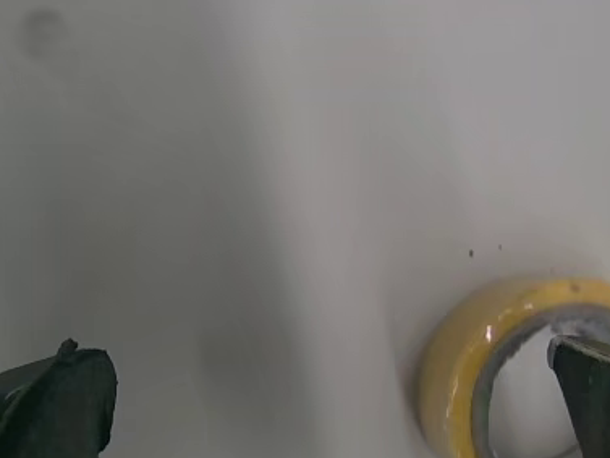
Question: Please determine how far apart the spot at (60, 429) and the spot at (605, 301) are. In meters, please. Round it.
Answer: 0.09

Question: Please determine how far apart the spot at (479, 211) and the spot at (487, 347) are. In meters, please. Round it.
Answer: 0.03

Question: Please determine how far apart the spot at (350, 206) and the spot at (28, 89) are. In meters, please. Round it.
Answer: 0.06

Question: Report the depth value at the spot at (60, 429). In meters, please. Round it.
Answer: 0.07

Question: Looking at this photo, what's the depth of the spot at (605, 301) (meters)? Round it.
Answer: 0.11

